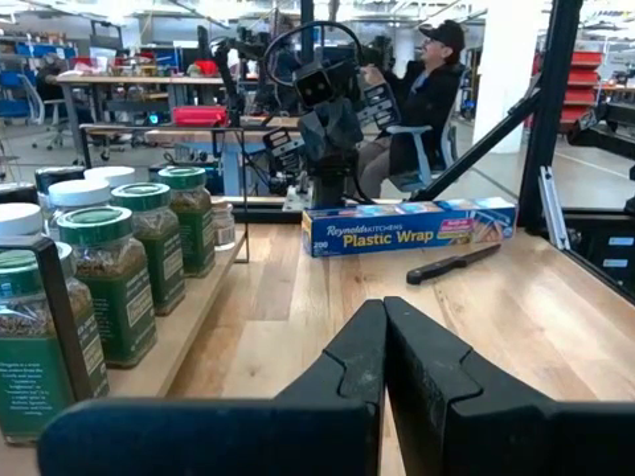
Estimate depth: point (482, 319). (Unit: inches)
18.0
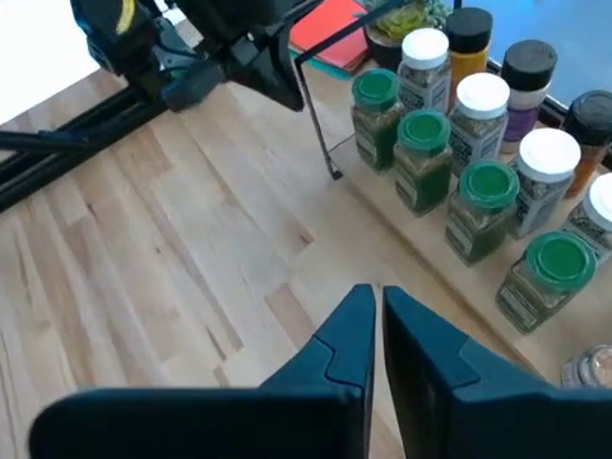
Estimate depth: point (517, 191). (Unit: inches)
11.9
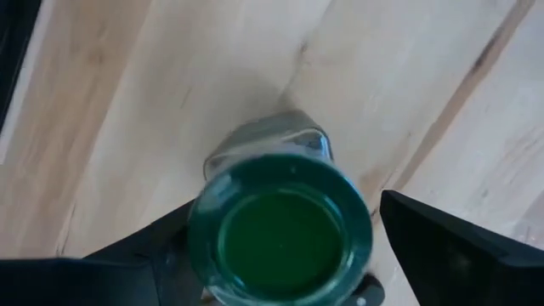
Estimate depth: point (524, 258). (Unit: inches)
2.2
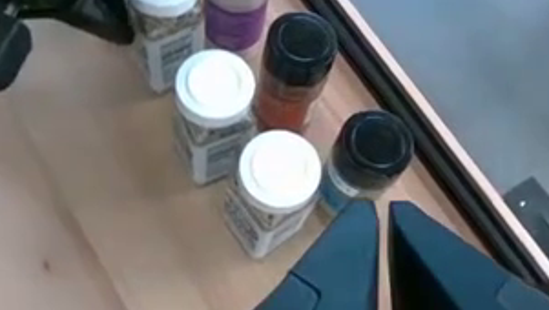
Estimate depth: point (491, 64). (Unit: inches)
60.0
